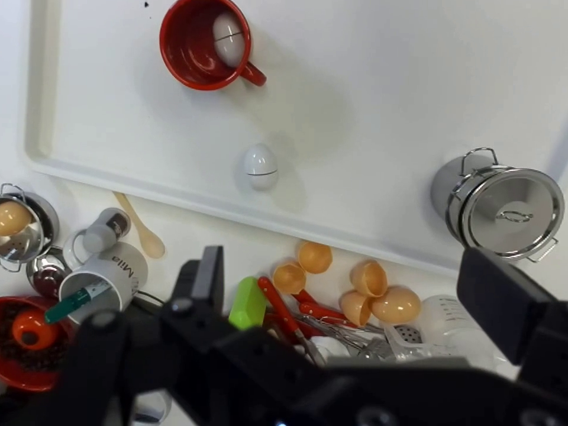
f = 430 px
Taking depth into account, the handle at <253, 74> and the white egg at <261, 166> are 104 millimetres apart.
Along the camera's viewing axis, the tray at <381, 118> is 509 millimetres out.
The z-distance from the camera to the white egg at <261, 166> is 501 millimetres.
